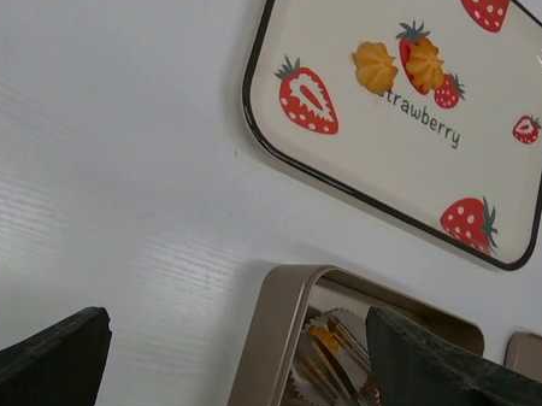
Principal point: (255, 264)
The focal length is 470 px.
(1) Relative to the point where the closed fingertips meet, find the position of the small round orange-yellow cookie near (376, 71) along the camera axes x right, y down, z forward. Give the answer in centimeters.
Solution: 10.8, -17.8, 24.4
